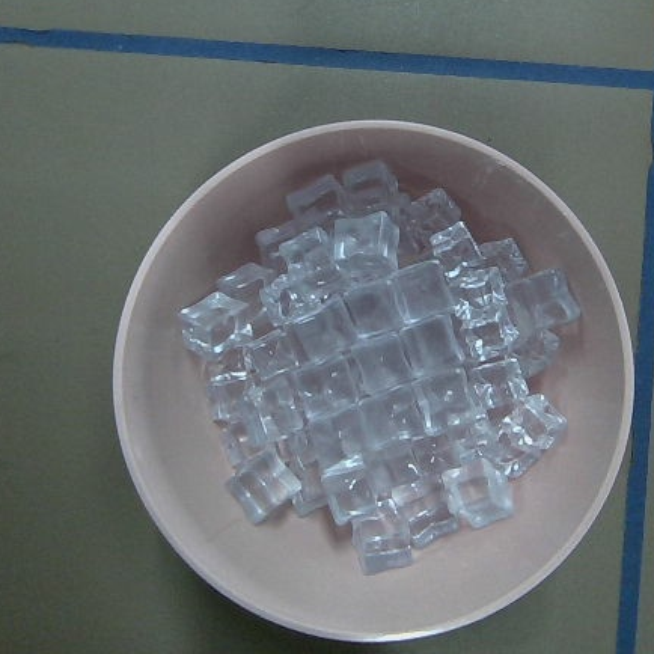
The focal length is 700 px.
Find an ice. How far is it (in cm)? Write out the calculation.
Position in the image: (262, 484)
Edge pixels: (239, 503), (285, 466)
Size in the image = √((285 - 239)² + (503 - 466)²) = 59 px
True size ≈ 2.6 cm
Distance = focal length × true size / size in the image = 700 × 2.6 / 59 = 30.8 cm
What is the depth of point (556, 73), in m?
0.37
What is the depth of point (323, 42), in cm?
37.2
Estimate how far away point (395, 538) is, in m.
0.32
